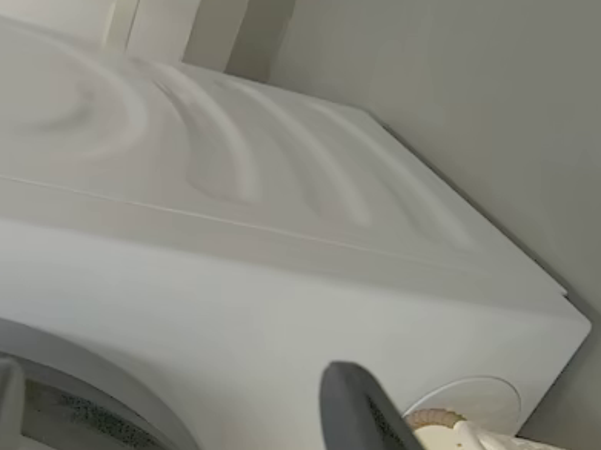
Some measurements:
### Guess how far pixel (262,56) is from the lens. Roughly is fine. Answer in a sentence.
The camera sees pixel (262,56) at a depth of 130 cm.

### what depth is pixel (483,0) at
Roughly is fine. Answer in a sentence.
Measured from the camera, pixel (483,0) is 84 cm away.

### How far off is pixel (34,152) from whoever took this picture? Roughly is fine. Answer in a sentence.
Pixel (34,152) appears at a camera distance of 50 cm.

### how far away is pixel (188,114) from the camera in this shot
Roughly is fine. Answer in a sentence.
Measured from the camera, pixel (188,114) is 72 cm away.

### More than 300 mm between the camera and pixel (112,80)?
yes

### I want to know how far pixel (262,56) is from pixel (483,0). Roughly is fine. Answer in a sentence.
The actual distance between pixel (262,56) and pixel (483,0) is close to 52 cm.

